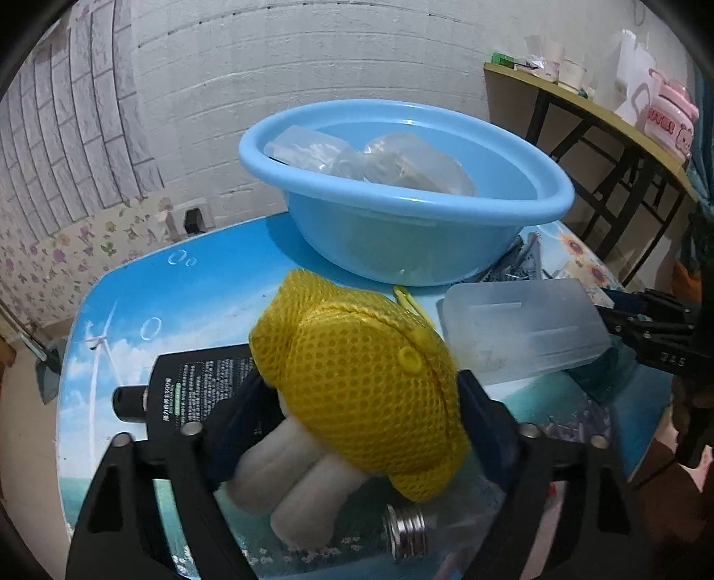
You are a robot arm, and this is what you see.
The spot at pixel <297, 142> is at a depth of 5 inches.
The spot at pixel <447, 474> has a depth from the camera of 3 inches.
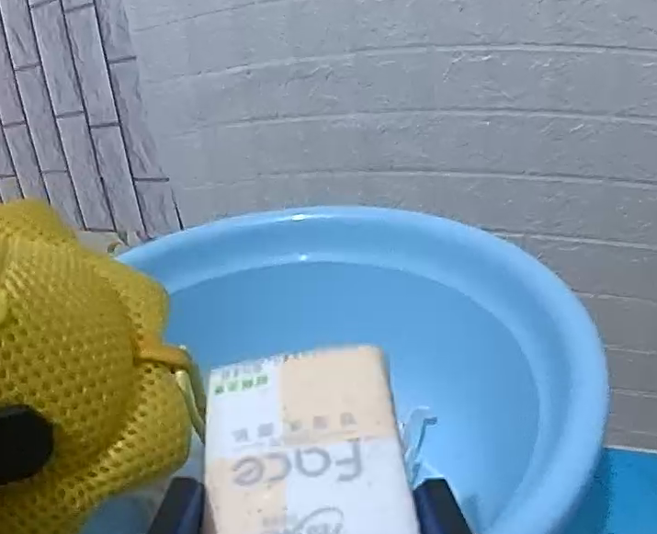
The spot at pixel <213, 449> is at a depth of 5 inches.
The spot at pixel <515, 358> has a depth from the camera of 9 inches.
